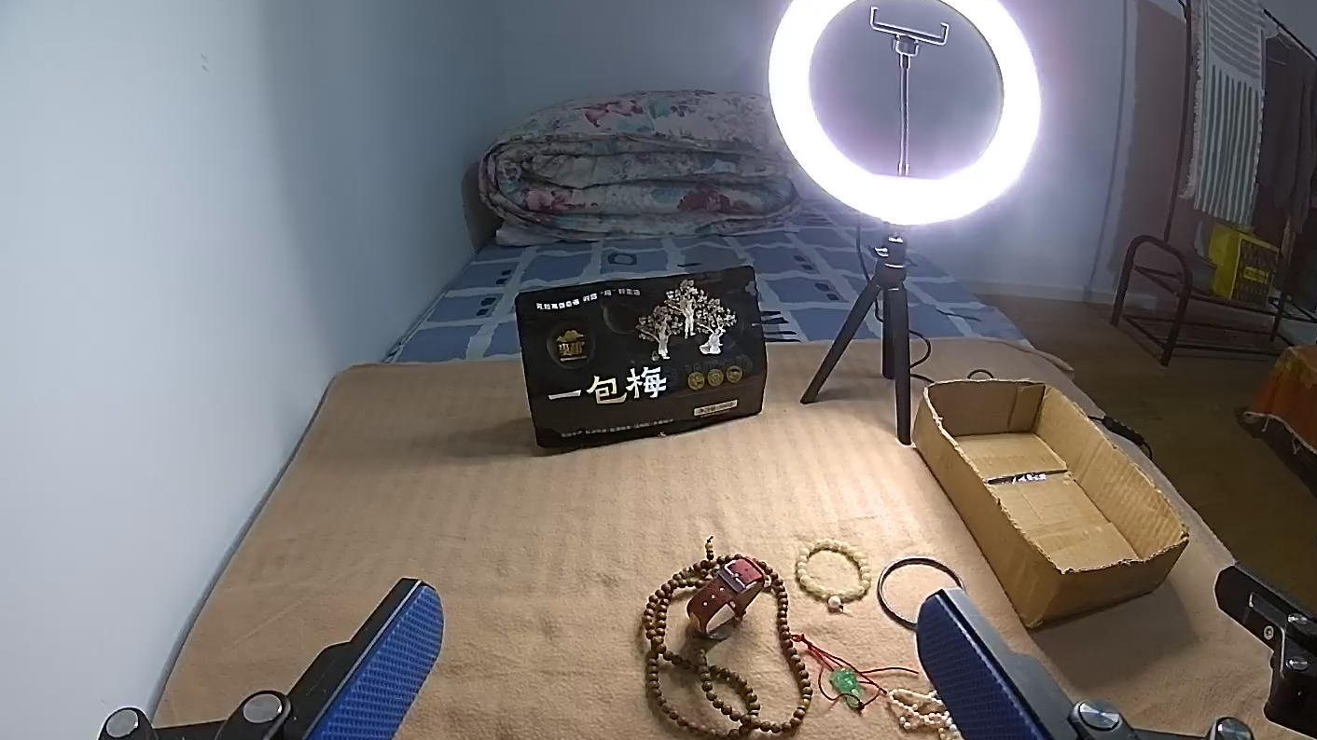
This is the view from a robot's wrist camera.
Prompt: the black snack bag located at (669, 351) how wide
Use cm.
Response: 15.2 centimetres

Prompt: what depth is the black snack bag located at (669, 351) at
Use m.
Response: 0.548 metres

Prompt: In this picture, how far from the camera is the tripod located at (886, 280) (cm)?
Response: 53.4 centimetres

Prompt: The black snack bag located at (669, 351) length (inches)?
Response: 9.3 inches

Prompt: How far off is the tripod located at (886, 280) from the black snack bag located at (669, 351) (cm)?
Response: 22.9 centimetres

